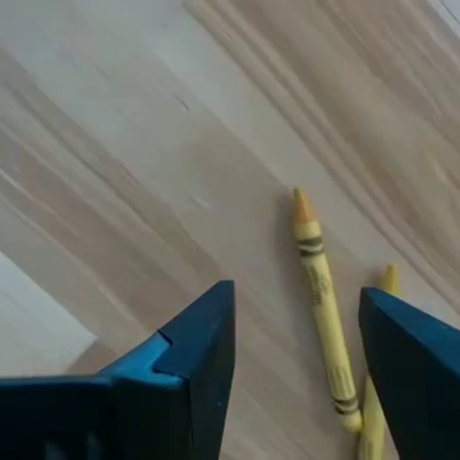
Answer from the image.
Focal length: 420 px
- Work out how much the end effector should move sideways and vertically to point at the yellow crayon at <321, 318>.
- 0 inches right, 1 inch down
- camera to the yellow crayon at <321, 318> distance pls
- 6 inches
